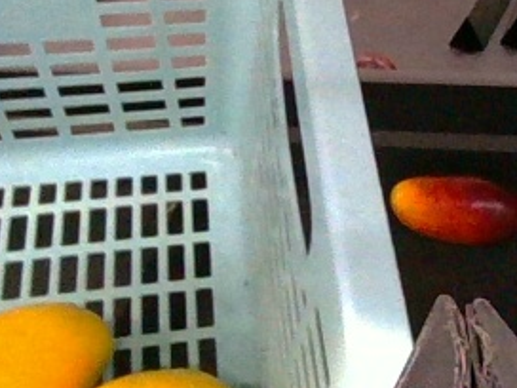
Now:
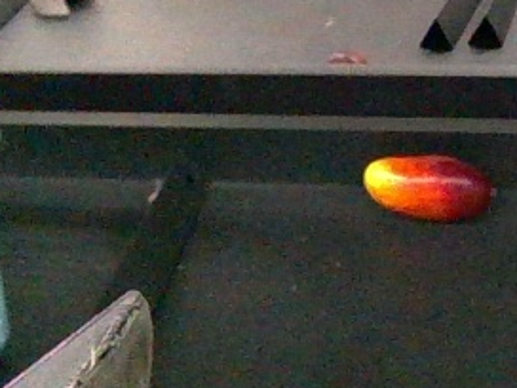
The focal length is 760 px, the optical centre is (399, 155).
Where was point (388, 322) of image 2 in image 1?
hidden
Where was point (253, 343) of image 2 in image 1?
hidden
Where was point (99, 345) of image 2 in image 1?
on the gripper
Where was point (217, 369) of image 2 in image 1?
out of view
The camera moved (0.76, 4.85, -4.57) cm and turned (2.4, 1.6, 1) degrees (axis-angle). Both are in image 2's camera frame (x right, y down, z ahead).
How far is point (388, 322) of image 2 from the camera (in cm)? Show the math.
Match in image 1: hidden, so can't triangulate
Depth by eye ≈ 65.4 cm
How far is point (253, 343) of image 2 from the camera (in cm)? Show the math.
Match in image 1: hidden, so can't triangulate
Depth by eye ≈ 63.9 cm
